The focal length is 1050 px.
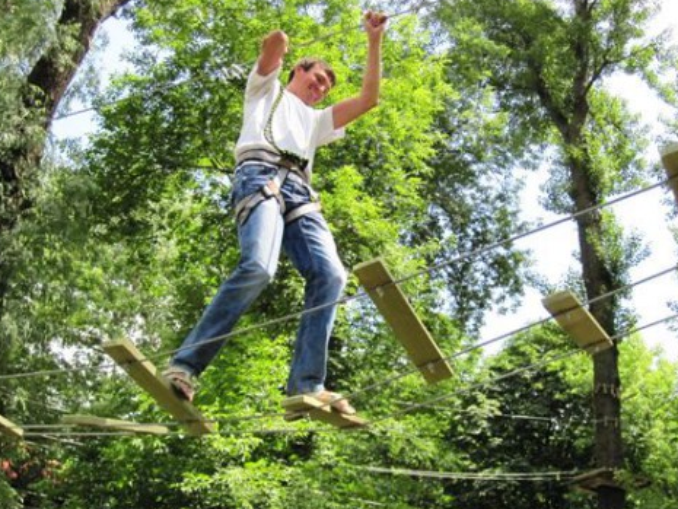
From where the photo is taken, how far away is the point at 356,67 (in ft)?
51.6

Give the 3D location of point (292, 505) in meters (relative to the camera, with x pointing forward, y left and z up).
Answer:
(12.77, 0.56, -3.04)

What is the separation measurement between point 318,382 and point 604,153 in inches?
540

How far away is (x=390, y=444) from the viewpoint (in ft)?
47.4

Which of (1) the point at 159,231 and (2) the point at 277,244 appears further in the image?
(1) the point at 159,231

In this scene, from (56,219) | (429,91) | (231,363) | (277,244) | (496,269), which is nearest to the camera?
(277,244)

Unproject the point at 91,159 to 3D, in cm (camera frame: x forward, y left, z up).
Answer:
(1558, 363, 139)

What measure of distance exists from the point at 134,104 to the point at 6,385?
17.6 ft

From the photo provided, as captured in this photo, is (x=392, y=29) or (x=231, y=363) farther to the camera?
(x=392, y=29)

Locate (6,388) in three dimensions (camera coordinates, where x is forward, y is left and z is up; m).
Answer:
(11.83, 3.69, -1.49)

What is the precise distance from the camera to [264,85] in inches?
166

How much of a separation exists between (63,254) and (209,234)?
4.51m

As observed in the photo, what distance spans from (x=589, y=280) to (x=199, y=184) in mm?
6059

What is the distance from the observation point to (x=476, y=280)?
64.4 ft

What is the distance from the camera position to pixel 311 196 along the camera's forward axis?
14.2 ft

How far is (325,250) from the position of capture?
4254 mm

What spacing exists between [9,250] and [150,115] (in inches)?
217

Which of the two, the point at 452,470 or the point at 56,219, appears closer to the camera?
the point at 56,219

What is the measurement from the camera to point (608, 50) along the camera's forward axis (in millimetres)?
17095

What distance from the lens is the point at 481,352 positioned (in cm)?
1885

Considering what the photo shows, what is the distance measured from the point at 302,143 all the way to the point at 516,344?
56.0 ft

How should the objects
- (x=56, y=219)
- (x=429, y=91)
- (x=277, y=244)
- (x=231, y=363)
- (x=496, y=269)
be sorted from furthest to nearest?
(x=496, y=269) → (x=429, y=91) → (x=231, y=363) → (x=56, y=219) → (x=277, y=244)

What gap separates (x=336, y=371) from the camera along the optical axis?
15.0 m
